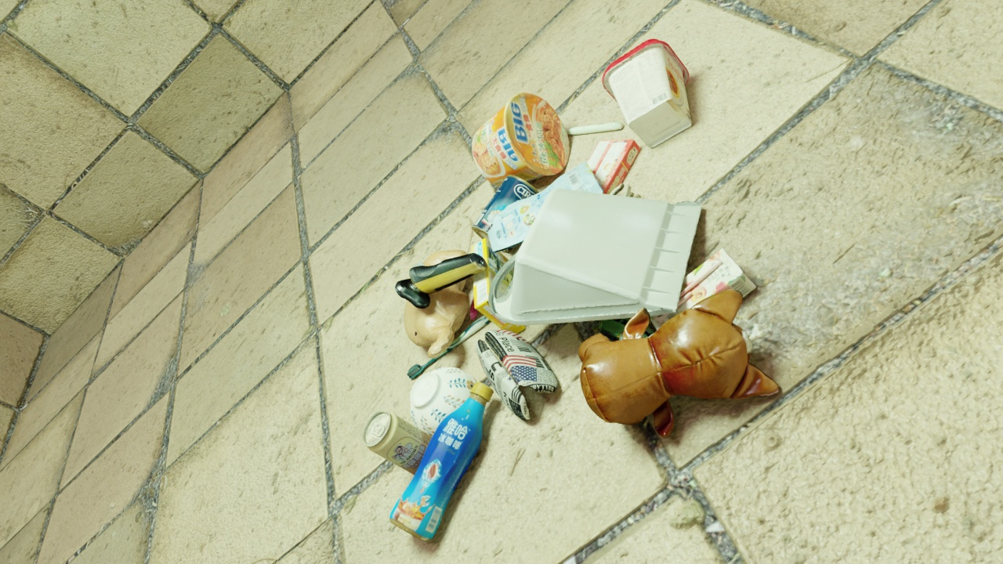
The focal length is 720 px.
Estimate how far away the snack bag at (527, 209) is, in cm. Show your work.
Edge pixels: (489, 240), (594, 175)
Physical size parallel to the image plane ≈ 19.0 cm
Size in the image = √((594 − 489)² + (240 − 175)²) = 123 px
Depth = focal length × physical size / size in the image = 720 × 19.0 / 123 = 111.2 cm
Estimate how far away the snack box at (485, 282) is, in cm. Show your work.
Edge pixels: (483, 238), (514, 332)
Physical size parallel to the image plane ≈ 15.2 cm
Size in the image = √((514 − 483)² + (332 − 238)²) = 99 px
Depth = focal length × physical size / size in the image = 720 × 15.2 / 99 = 110.5 cm
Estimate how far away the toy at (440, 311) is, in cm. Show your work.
Edge pixels: (461, 250), (422, 347)
Physical size parallel to the image plane ≈ 17.3 cm
Size in the image = √((461 − 422)² + (347 − 250)²) = 105 px
Depth = focal length × physical size / size in the image = 720 × 17.3 / 105 = 118.6 cm
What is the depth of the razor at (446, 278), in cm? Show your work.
Edge pixels: (404, 298), (475, 253)
Physical size parallel to the image plane ≈ 12.9 cm
Size in the image = √((475 − 404)² + (298 − 253)²) = 84 px
Depth = focal length × physical size / size in the image = 720 × 12.9 / 84 = 110.6 cm
